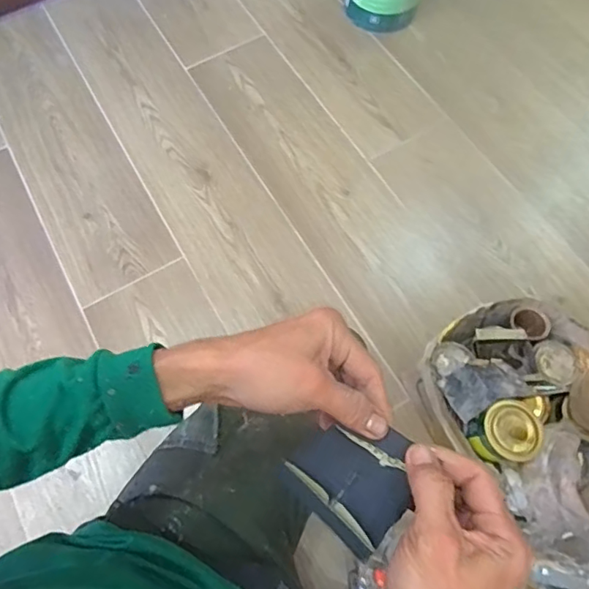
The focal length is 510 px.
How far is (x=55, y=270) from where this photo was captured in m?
0.898

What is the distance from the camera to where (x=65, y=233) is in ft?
3.013

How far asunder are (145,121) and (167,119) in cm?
4.7

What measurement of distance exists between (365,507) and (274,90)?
0.908 m

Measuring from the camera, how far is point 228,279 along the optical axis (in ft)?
2.996

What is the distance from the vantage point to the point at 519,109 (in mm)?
1040

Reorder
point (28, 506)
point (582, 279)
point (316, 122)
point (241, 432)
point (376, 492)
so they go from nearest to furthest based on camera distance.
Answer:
1. point (376, 492)
2. point (241, 432)
3. point (28, 506)
4. point (582, 279)
5. point (316, 122)

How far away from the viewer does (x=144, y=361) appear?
0.339 m

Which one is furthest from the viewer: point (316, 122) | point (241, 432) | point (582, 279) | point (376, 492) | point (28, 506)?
point (316, 122)

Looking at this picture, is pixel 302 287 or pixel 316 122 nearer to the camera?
pixel 302 287

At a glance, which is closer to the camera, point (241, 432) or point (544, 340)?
point (241, 432)

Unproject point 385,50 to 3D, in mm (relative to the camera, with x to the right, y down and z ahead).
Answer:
(197, -532, 1099)

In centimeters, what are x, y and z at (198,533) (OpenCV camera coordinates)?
(-9.8, 23.7, 52.8)

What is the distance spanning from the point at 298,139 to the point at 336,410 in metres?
0.788

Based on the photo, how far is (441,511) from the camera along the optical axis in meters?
0.299

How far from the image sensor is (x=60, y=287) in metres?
0.890

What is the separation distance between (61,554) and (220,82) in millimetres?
900

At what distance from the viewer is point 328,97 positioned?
1.043m

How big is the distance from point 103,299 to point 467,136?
75.9 centimetres

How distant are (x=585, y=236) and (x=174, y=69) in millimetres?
870

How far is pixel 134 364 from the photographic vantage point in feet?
1.117

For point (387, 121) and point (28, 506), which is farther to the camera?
point (387, 121)

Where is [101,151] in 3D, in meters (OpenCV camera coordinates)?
(-0.388, -0.288, 0.978)
